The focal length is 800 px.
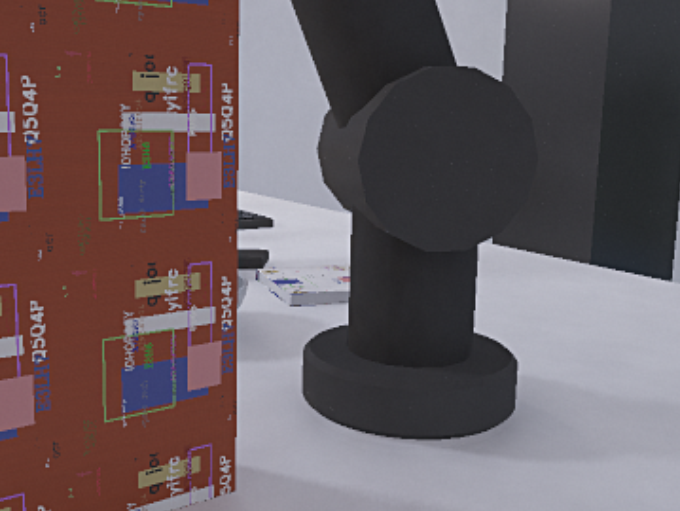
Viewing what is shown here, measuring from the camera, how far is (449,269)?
479mm

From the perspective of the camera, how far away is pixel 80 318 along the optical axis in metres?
0.33

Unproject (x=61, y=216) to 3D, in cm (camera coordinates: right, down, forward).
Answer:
(-11.3, -1.6, 31.7)

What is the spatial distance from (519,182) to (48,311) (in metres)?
0.27

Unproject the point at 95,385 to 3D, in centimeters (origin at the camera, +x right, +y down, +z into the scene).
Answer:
(-10.5, 5.6, 33.9)

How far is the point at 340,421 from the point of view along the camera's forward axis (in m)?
0.48

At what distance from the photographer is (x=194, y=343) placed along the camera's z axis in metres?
0.37

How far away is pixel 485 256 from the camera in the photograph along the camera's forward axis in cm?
104.8

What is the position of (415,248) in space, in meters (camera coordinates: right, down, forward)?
(0.044, -0.004, 0.472)

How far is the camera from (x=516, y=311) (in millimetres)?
770

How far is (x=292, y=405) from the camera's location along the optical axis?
511mm

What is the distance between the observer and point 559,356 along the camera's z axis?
24.98 inches

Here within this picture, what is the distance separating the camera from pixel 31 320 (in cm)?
31.6
